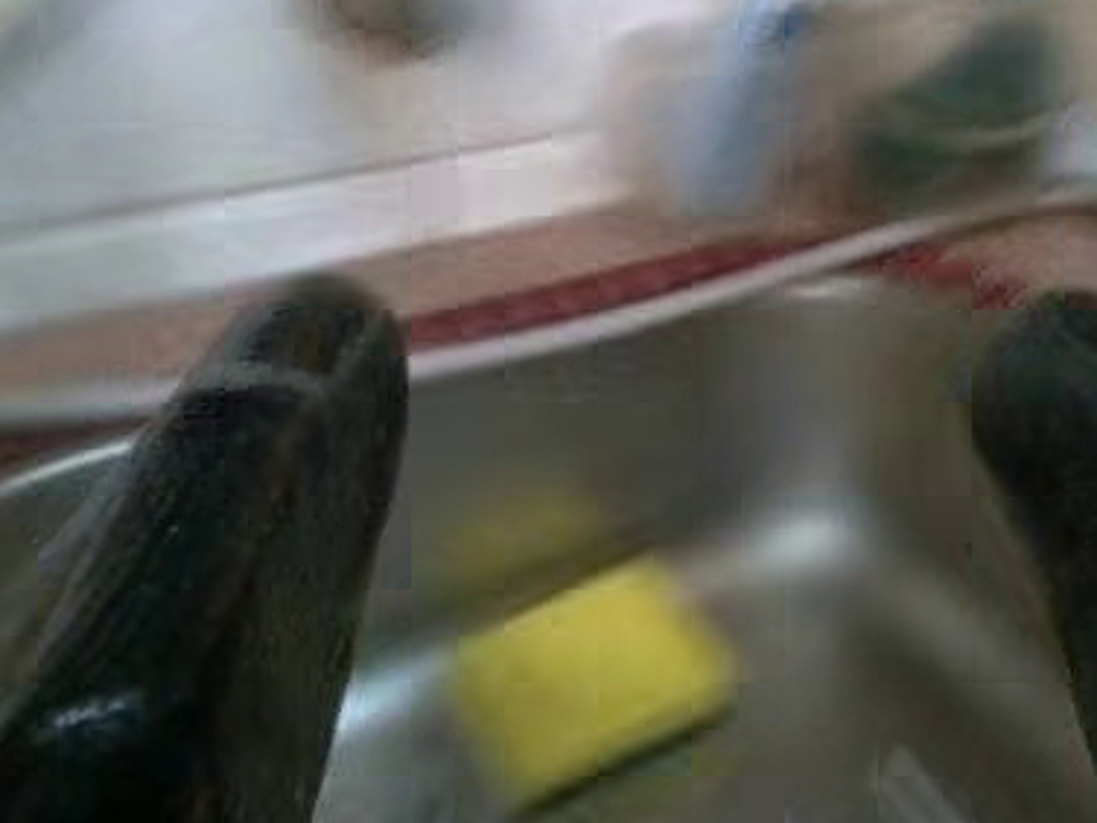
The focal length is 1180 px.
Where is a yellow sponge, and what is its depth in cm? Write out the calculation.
Pixel: (593, 678)
Endpoints: (473, 737), (700, 624)
Apparent size = √((700 - 473)² + (737 - 624)²) = 254 px
Actual size ≈ 10.0 cm
Depth = focal length · actual size / apparent size = 1180 · 10.0 / 254 = 46.5 cm
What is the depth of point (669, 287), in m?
0.47
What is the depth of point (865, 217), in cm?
50.0
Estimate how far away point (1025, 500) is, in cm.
9.6
